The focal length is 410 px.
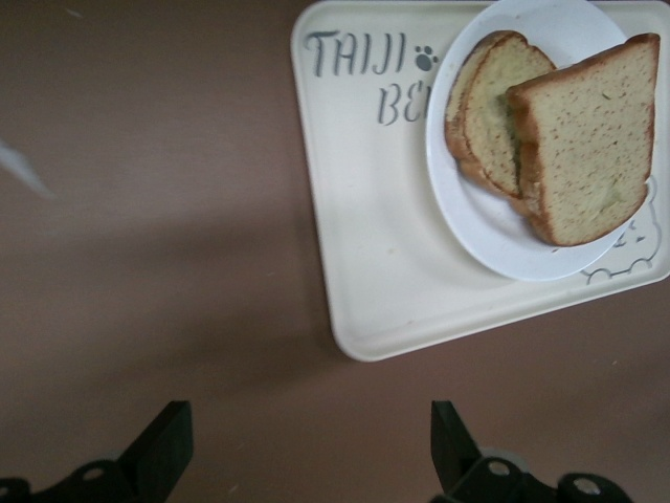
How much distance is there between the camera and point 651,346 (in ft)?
1.384

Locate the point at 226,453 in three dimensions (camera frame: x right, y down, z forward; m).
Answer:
(-0.083, 0.147, 0.300)

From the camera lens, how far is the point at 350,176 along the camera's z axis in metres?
0.306

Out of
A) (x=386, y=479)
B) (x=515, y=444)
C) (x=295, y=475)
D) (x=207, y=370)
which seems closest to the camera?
(x=207, y=370)

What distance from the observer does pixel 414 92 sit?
316mm

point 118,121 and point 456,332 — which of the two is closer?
point 118,121

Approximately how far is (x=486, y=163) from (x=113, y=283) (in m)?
0.276

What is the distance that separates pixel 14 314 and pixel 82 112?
0.437 ft

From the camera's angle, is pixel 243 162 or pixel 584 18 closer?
pixel 243 162

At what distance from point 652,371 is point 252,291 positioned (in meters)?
0.428

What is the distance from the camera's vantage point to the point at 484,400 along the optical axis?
0.363 m

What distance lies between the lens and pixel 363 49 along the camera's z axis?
0.300 m

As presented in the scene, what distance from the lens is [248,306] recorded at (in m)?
0.294

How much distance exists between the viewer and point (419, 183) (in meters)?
0.326

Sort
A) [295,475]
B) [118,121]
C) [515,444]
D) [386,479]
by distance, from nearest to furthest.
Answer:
[118,121]
[295,475]
[386,479]
[515,444]

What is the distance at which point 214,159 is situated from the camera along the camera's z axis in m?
0.277

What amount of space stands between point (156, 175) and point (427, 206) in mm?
203

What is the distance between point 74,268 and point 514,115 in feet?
1.038

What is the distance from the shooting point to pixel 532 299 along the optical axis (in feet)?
1.205

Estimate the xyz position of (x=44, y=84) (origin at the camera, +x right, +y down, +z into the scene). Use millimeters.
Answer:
(-178, -104, 243)

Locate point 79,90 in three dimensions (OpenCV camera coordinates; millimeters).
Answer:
(-161, -102, 249)

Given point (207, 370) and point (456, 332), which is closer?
point (207, 370)

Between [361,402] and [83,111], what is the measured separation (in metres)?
0.286
